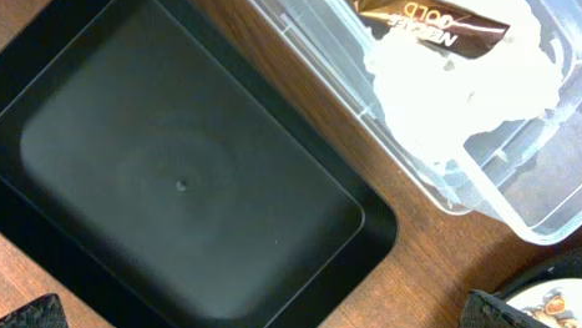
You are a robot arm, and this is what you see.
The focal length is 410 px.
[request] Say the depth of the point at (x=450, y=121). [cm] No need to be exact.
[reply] 31cm
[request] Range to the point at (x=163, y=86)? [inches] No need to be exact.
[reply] 11in
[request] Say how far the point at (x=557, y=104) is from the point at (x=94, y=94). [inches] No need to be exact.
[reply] 14in
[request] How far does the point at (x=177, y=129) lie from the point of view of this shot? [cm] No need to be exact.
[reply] 29cm
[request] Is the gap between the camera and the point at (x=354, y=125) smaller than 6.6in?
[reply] no
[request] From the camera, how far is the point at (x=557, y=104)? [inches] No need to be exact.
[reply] 13in
